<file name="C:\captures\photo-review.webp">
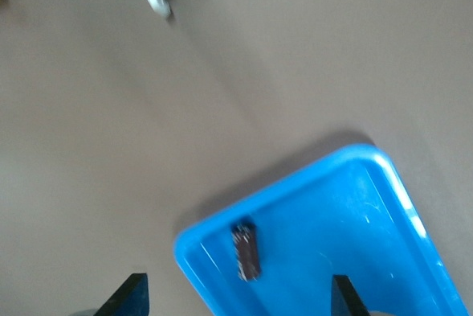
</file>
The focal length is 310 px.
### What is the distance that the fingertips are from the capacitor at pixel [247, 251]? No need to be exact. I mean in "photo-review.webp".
Distance from the fingertips to the capacitor at pixel [247, 251]: 187 mm.

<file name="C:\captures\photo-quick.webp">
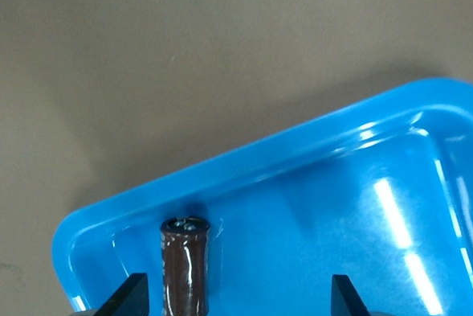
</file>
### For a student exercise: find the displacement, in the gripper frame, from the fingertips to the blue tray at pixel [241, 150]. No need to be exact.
Your fingertips get to the blue tray at pixel [241, 150] if you move the hand 1 mm to the right, 74 mm up and 3 mm back.

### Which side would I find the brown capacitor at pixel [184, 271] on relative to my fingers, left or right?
Relative to the gripper, the brown capacitor at pixel [184, 271] is on the left.

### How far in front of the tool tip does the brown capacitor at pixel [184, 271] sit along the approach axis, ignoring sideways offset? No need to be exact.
The forward distance from the fingertips along the gripper's axis to the brown capacitor at pixel [184, 271] is 17 mm.

